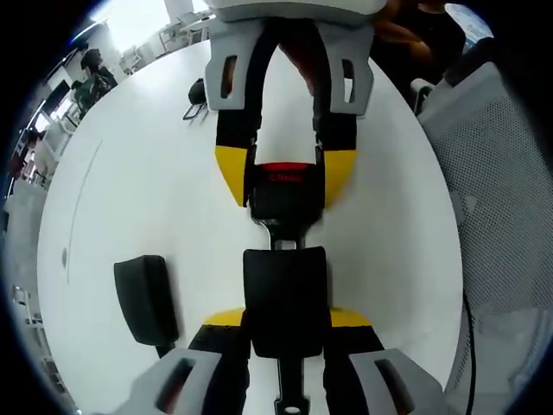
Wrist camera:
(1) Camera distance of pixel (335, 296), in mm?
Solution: About 125 millimeters from the camera.
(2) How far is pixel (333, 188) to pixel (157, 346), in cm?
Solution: About 19.4 centimeters apart.
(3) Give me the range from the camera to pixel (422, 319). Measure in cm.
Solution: 11.3 centimeters, roughly.
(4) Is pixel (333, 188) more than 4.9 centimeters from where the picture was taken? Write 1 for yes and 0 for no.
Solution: 1
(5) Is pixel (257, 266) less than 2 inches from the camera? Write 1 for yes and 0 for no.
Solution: 0
